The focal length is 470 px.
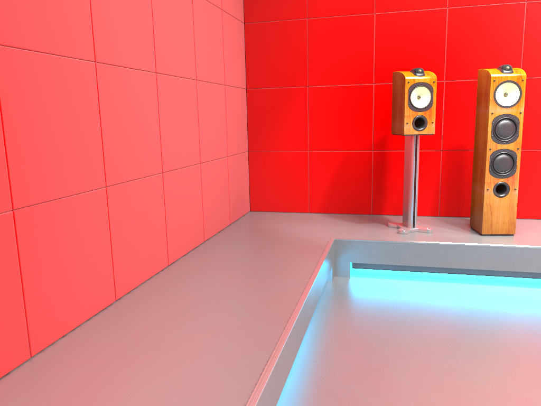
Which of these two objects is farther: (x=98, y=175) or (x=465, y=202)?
(x=465, y=202)

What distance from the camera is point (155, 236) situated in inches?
92.9

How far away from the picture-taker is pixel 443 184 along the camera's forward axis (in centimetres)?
351

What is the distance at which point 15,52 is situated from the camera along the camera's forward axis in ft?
4.80

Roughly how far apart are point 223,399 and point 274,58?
2892 mm

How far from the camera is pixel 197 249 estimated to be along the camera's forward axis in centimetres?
282

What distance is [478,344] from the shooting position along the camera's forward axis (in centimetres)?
209

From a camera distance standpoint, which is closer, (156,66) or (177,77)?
(156,66)

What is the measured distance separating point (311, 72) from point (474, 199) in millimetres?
1513

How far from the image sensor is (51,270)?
1.64 metres

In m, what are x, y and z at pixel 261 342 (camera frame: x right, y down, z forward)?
(-0.03, 0.49, 1.63)

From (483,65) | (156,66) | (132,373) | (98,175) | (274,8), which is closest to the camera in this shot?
(132,373)

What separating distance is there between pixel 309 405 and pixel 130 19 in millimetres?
1771

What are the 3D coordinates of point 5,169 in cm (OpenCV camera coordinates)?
(-81, -10, 143)

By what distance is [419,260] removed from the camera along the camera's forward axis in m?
2.87

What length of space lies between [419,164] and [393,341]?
176cm

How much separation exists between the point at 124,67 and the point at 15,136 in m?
0.72

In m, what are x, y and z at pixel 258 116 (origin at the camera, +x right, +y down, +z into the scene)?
(-0.10, -0.70, 3.77)

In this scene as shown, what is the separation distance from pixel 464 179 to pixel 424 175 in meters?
0.29

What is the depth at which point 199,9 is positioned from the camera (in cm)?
283

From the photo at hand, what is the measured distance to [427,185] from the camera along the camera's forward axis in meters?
3.54

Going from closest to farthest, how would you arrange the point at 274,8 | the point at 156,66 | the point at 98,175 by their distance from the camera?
1. the point at 98,175
2. the point at 156,66
3. the point at 274,8

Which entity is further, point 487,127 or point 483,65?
point 483,65
